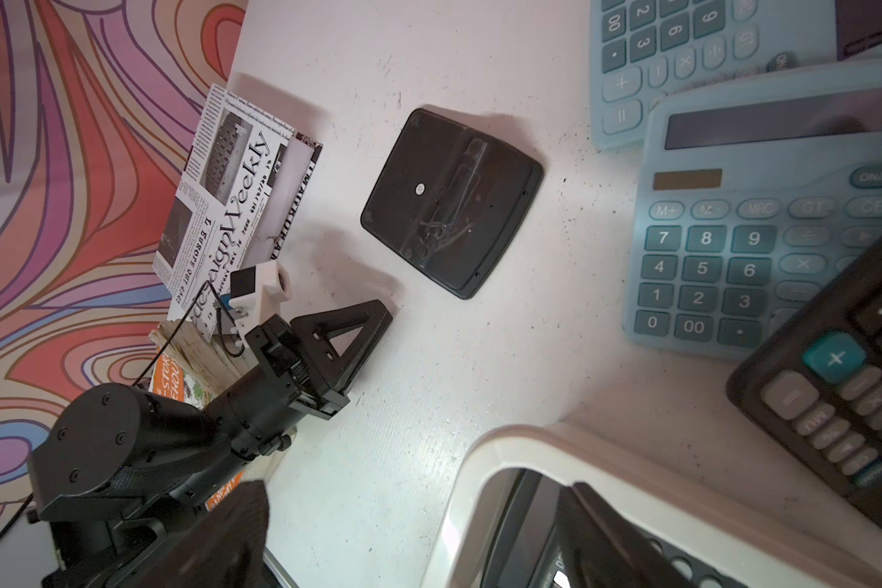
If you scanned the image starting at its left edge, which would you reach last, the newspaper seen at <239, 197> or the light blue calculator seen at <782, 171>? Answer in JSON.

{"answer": "the light blue calculator"}

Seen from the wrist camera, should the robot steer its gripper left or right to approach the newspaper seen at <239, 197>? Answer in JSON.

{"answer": "left"}

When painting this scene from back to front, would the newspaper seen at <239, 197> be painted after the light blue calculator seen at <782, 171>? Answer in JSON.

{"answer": "no"}

